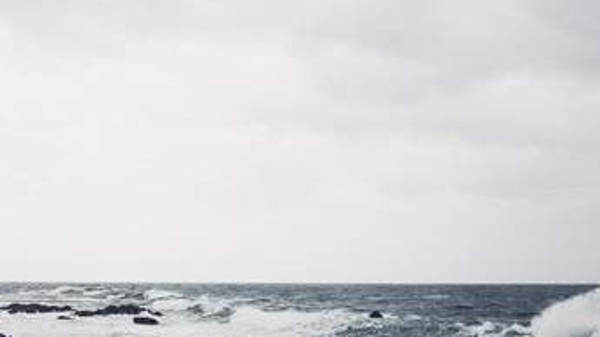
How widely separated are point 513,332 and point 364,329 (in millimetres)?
8936

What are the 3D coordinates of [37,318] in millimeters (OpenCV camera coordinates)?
(-19566, 11258, 54714)

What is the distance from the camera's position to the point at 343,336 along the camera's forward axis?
43.0 metres

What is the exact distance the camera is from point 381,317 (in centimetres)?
5324

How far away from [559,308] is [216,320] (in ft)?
97.9

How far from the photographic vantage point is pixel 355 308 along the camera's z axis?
73.8m

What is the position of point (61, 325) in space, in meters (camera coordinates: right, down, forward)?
(-15.68, 10.40, 48.49)

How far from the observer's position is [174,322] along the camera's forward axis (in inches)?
2185

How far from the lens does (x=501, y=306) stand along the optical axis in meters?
74.8

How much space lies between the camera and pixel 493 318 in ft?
182

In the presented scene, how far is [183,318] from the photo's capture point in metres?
60.3

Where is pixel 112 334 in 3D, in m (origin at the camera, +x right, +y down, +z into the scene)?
(-10.67, 9.46, 42.15)

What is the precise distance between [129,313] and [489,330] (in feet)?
108

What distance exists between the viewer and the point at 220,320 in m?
57.9

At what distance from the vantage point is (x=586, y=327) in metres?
33.2

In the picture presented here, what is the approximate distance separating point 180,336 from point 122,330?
15.2 feet
